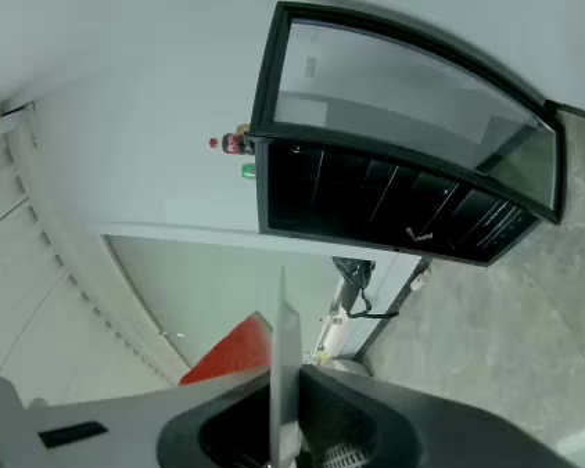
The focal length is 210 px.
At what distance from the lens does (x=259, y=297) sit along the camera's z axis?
62.07 inches

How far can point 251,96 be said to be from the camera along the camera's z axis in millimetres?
753

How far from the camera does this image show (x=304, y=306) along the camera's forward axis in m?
1.644

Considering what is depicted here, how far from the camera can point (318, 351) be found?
198.8 centimetres

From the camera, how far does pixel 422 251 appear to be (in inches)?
29.74

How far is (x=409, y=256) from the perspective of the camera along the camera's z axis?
1251 mm

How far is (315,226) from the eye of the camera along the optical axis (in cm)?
74.3
